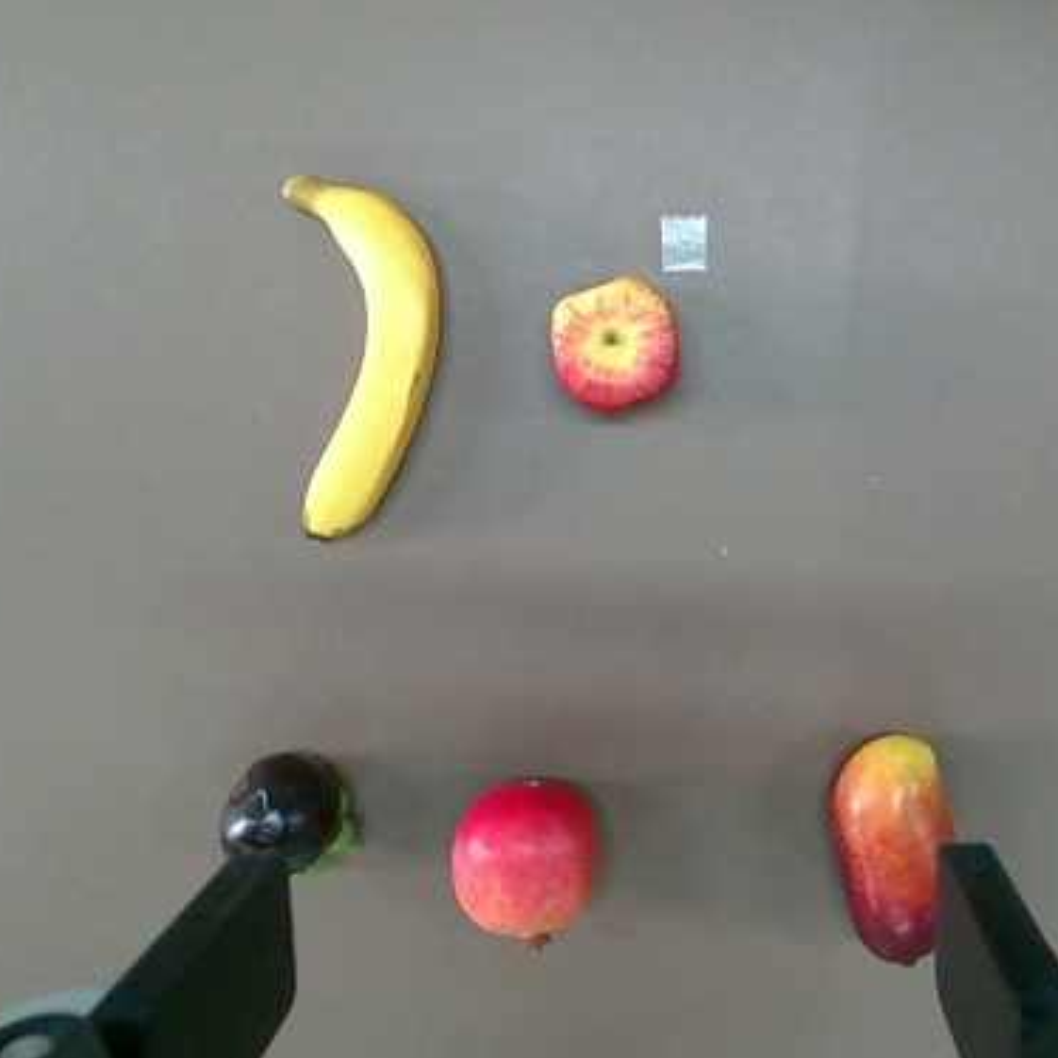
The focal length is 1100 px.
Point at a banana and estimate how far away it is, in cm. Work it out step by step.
Pixel: (388, 250)
Endpoints: (358, 187), (377, 503)
Apparent size = sqrt((377 - 358)^2 + (503 - 187)^2) = 317 px
True size: about 16.4 cm
Distance from the camera = focal length * true size / apparent size = 1100 * 16.4 / 317 = 56.9 cm
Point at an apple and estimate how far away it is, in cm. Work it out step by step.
Pixel: (615, 340)
Endpoints: (555, 366), (675, 324)
Apparent size = sqrt((675 - 555)^2 + (366 - 324)^2) = 127 px
True size: about 6.2 cm
Distance from the camera = focal length * true size / apparent size = 1100 * 6.2 / 127 = 53.7 cm
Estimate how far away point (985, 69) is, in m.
0.579
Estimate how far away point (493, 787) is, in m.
0.584
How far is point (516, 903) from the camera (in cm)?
54.8
